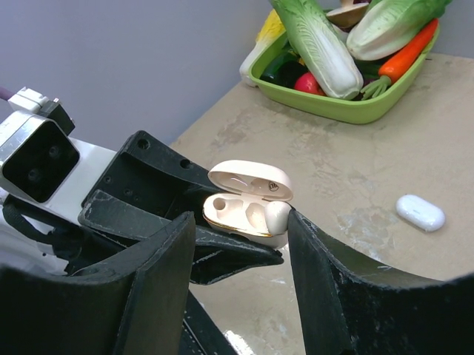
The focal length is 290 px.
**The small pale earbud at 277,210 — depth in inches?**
The depth is 6.0in.

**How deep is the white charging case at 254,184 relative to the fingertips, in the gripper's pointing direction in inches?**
Approximately 1.0in.

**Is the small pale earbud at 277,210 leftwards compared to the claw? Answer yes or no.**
No

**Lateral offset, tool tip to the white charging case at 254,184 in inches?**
0.3in to the right, roughly.

